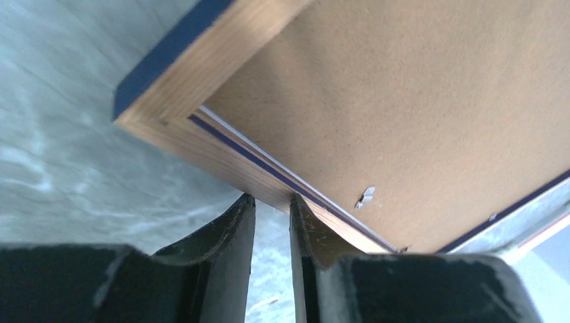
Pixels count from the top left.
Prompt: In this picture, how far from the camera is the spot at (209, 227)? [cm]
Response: 9.6

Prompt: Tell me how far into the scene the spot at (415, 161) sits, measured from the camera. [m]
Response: 0.199

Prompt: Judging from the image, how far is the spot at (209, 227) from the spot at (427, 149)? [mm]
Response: 158

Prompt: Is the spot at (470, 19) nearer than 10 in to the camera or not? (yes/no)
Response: yes

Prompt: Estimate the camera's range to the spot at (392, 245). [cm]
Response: 30.5

